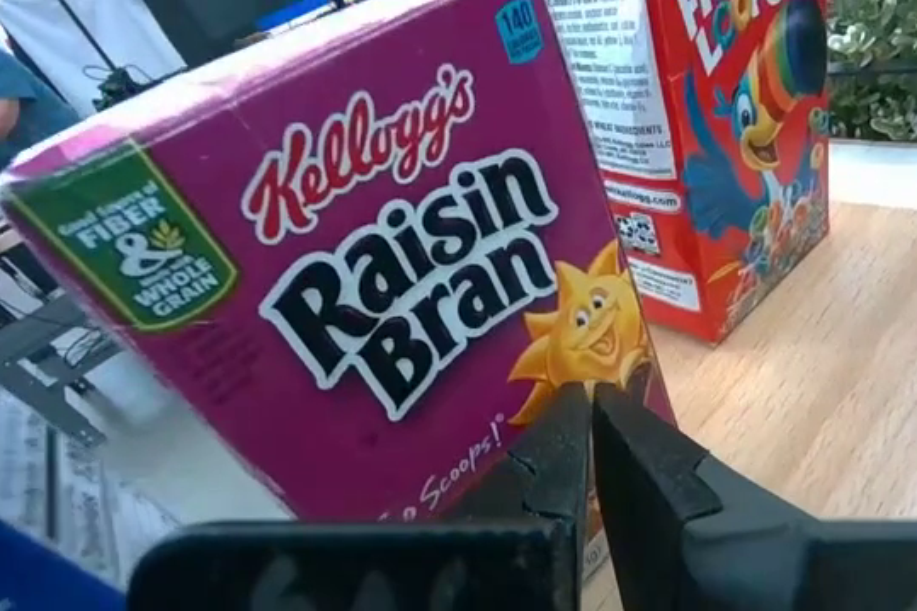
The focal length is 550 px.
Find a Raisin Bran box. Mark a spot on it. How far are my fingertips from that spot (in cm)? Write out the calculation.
Where the fingertips would meet: at (590, 406), depth ≈ 11.0 cm
Raisin Bran box: at (324, 218), depth ≈ 6.7 cm
Ahead = object depth − fingertip depth = 6.7 − 11.0 = -4.3 cm
Right of the fingertips ≈ -3.6 cm
Down from the fingertips ≈ -3.0 cm
Total distance = √(ahead² + right² + down²) = √((-4.3)² + (-3.6)² + (-3.0)²) = 6.4 cm
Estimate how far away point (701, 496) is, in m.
0.062
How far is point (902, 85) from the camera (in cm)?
21.7
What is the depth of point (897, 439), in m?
0.131
